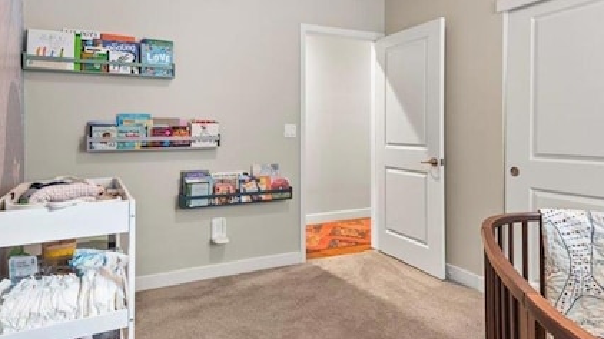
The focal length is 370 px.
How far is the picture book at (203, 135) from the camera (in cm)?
278.1
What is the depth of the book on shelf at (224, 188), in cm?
284.0
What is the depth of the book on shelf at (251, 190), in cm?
291.0
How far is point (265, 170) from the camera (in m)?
3.038
